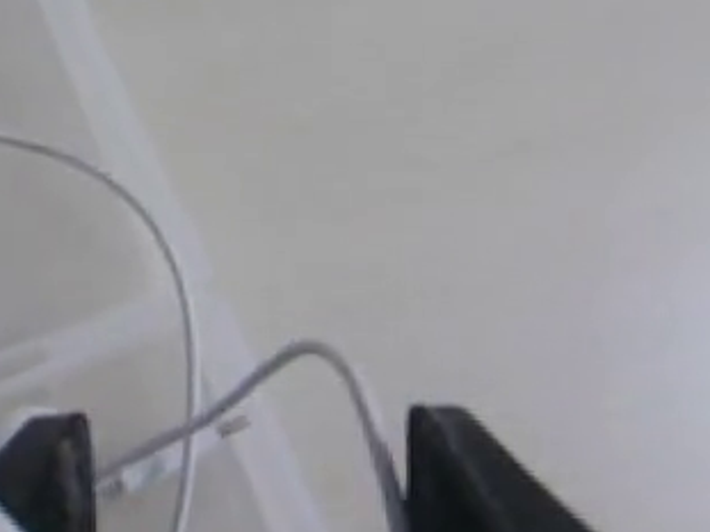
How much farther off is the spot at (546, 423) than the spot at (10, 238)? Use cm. 4.0 cm.
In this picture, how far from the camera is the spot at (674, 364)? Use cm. 25.6 cm.
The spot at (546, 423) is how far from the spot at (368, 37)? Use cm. 9.0 cm.
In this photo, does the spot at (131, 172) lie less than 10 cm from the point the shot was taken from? No.
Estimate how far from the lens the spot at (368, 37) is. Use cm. 24.7 cm.
